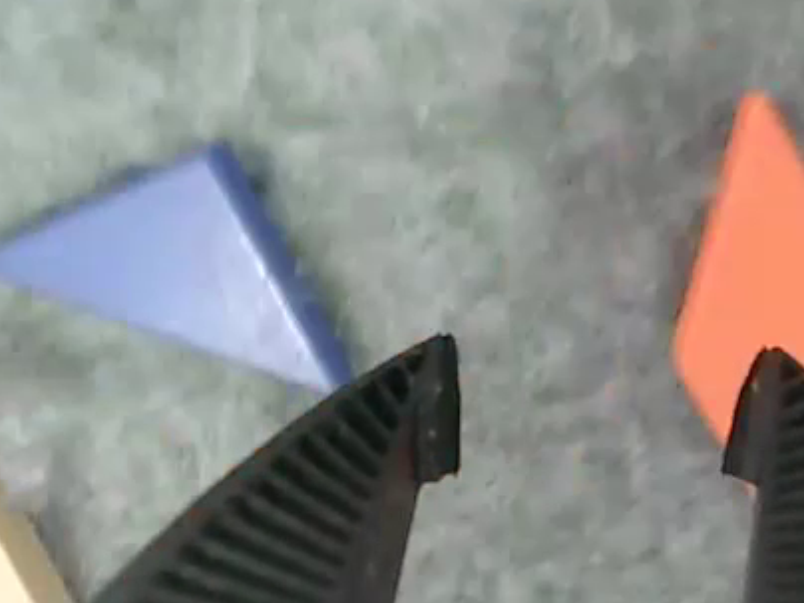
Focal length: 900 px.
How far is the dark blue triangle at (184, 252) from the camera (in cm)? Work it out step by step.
True span ~ 3.3 cm
Edges: (157, 331), (222, 145)
Span in pixels = sqrt((222 - 157)**2 + (331 - 145)**2) = 197 px
Depth = focal length * true span / span in pixels = 900 * 3.3 / 197 = 15.1 cm
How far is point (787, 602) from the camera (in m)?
0.082
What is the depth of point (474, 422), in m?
0.161
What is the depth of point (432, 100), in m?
0.153
